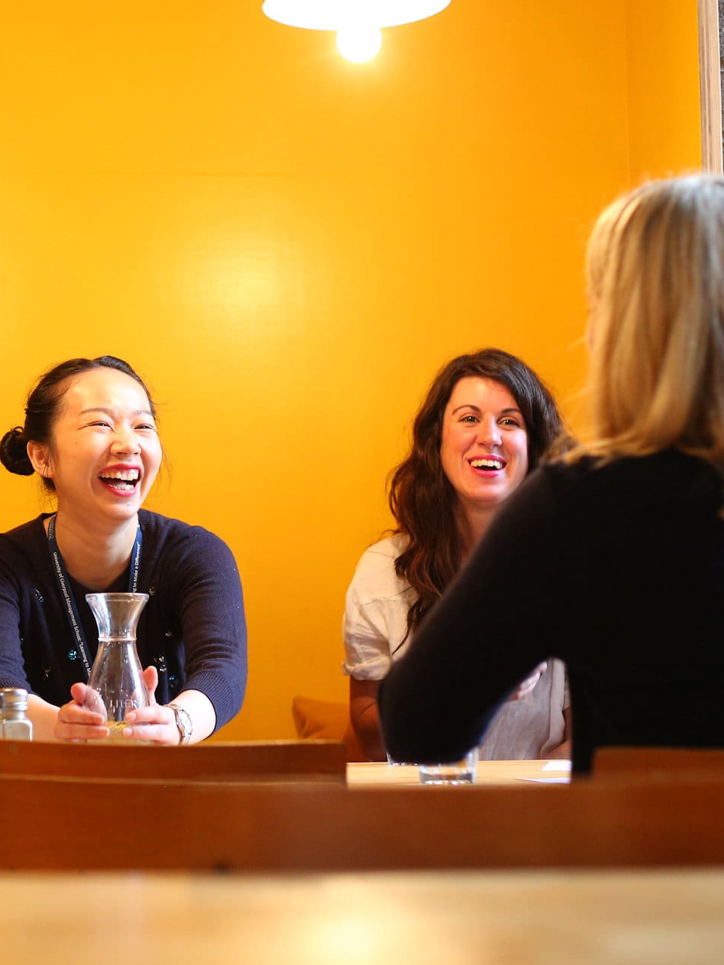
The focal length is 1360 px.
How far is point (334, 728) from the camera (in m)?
3.361
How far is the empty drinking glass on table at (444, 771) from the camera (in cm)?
173.2
